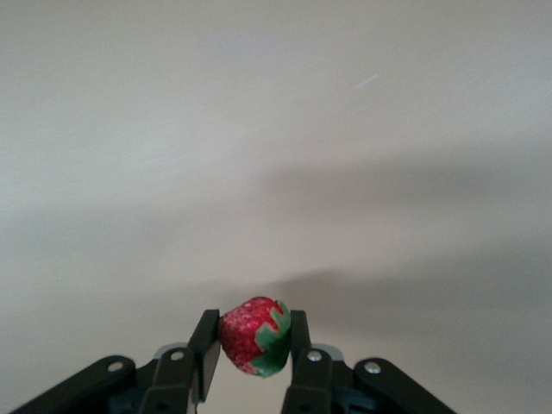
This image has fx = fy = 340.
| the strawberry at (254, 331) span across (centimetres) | 3 |
